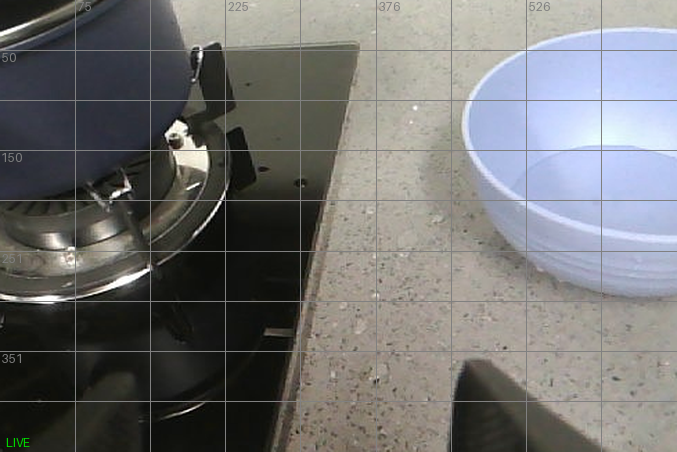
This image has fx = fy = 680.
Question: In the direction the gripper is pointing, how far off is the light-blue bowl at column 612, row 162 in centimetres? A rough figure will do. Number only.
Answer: 26

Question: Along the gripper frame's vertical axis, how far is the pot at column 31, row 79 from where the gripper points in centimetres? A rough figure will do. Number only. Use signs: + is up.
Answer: 3

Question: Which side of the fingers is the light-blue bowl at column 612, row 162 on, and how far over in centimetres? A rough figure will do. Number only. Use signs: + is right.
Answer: 17

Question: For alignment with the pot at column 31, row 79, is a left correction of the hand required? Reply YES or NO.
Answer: YES

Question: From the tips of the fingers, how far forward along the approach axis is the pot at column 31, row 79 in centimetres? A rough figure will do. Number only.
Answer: 20

